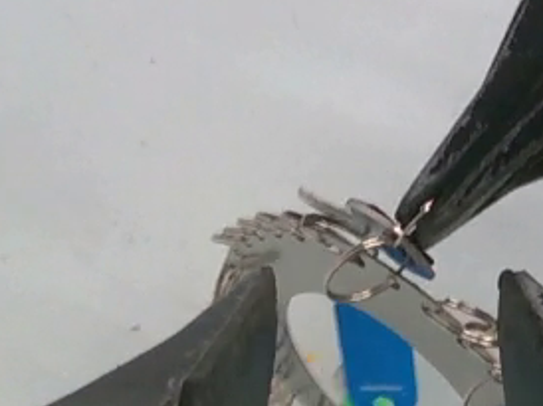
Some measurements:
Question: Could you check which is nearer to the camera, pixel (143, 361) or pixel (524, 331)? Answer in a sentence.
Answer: When pixel (143, 361) and pixel (524, 331) are compared by distance to the camera, the closer is pixel (143, 361).

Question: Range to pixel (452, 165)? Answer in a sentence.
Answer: Pixel (452, 165) is at a depth of 16.6 cm.

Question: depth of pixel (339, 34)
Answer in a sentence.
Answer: In this image, the depth of pixel (339, 34) is roughly 57.7 cm.

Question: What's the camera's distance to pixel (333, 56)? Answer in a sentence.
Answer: Pixel (333, 56) sits 56.0 cm from the camera.

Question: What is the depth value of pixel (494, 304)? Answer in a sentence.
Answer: In this image, the depth of pixel (494, 304) is roughly 42.4 cm.

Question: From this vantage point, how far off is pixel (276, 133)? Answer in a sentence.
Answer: Pixel (276, 133) lies at roughly 51.0 cm from the camera.

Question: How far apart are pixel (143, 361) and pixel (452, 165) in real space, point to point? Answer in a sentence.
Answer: The Euclidean distance from pixel (143, 361) to pixel (452, 165) measures 8.9 cm.

